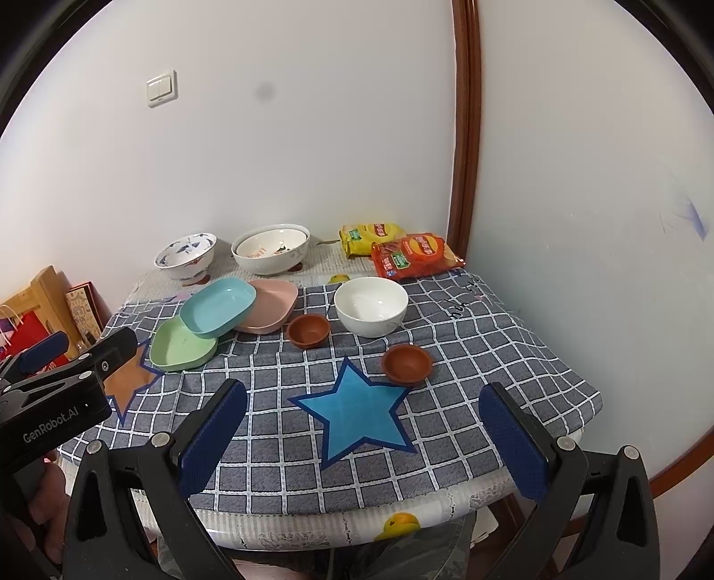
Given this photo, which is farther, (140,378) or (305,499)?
(140,378)

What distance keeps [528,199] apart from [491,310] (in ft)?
0.915

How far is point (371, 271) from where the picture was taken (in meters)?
0.628

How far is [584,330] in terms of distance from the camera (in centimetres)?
40.9

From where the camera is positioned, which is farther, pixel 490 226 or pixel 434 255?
pixel 490 226

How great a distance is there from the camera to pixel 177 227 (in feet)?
2.096

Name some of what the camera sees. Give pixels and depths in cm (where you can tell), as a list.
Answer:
- white bowl (371,306): 49.5 cm
- patterned bowl (186,254)
- checked cloth (491,357): 40.9 cm
- large bowl (271,248)
- blue plate (219,306): 47.4 cm
- pink plate (272,306): 51.7 cm

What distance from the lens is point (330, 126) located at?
59.0 cm

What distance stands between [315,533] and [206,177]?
0.782 metres

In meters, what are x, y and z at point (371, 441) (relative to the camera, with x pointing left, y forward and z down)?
(-0.010, 0.312, 0.170)

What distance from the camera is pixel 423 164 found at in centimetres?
69.4

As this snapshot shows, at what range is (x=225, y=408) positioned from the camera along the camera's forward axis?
0.295 feet

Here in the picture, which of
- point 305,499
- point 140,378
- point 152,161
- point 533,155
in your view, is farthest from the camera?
point 152,161

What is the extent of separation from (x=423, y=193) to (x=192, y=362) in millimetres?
718

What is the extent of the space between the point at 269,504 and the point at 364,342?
289 millimetres

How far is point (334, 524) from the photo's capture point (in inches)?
9.04

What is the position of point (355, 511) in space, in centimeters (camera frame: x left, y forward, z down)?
(0.8, 24.2, 22.9)

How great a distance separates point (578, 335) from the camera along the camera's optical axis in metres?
0.428
